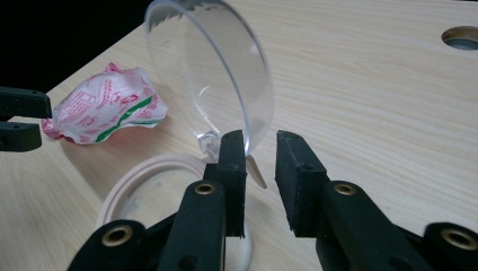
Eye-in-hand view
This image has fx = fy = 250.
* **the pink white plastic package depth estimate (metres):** 0.313
